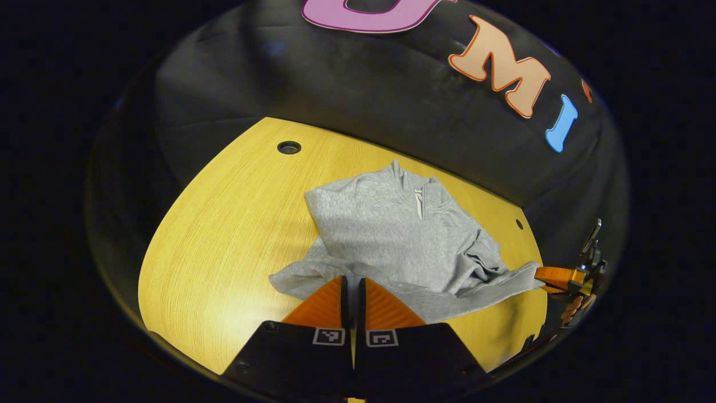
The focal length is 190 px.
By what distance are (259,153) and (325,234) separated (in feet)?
0.82

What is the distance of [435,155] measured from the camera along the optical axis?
0.49 metres

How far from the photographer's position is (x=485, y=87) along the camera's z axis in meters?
0.28

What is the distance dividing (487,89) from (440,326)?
52.3cm

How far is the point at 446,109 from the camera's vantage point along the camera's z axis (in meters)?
0.36

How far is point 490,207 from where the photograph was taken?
1.639ft

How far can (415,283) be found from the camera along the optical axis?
226 millimetres

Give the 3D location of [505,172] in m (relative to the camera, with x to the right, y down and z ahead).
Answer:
(0.509, -0.117, 0.477)

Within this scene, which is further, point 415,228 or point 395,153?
point 395,153

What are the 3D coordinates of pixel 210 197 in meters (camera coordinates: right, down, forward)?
(-0.248, -0.008, 0.235)

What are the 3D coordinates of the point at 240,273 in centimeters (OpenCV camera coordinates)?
(-15.1, 10.5, 18.2)

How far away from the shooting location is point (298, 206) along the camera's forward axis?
0.923 feet

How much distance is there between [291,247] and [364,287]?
14.9 cm

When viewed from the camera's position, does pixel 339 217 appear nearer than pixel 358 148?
Yes

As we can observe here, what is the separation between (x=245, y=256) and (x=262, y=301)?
0.235ft

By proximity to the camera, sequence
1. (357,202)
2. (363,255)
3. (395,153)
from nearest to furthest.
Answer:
(363,255), (357,202), (395,153)

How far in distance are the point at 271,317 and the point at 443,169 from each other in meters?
0.60

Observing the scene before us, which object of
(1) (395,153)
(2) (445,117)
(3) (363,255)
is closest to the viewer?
(3) (363,255)

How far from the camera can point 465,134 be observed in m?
0.41

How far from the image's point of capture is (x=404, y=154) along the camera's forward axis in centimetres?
50.5

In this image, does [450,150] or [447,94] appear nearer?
[447,94]

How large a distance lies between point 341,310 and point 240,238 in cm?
20.0

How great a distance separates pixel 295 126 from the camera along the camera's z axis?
43.4 centimetres
